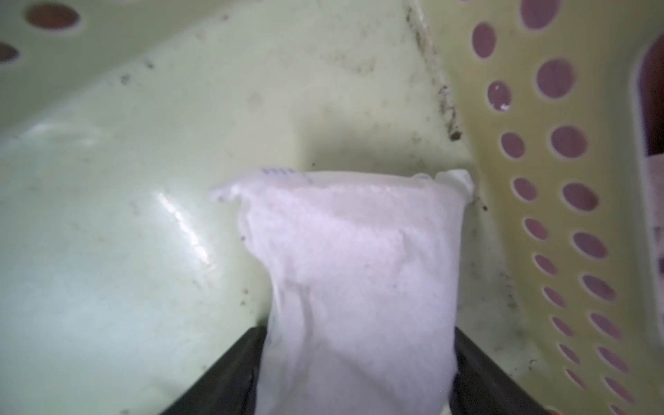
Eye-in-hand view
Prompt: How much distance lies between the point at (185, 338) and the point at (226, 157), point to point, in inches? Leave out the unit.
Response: 2.7

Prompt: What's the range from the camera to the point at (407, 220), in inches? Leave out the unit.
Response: 2.7

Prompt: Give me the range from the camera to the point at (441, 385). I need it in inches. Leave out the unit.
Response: 2.7

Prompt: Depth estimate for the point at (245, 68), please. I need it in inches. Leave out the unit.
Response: 2.9

